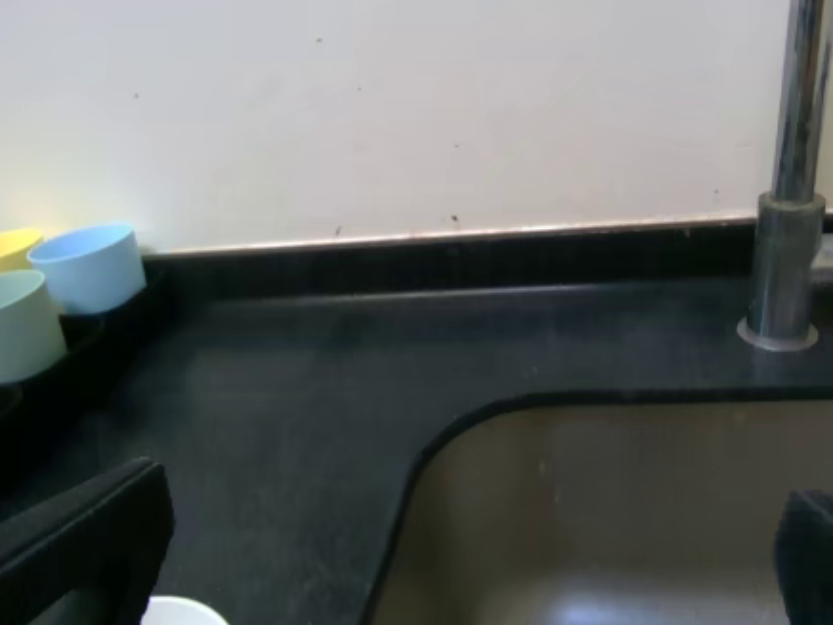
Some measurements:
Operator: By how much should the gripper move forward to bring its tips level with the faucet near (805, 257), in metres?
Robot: Approximately 0.26 metres.
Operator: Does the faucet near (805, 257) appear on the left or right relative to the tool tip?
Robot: For the faucet near (805, 257), it's right.
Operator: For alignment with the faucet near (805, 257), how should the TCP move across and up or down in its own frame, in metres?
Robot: The gripper should go 0.19 metres right and 0.08 metres down.
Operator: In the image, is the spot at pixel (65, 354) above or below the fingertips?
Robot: In the image, the spot at pixel (65, 354) is above the fingertips.
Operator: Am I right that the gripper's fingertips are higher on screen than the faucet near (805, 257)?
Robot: No.
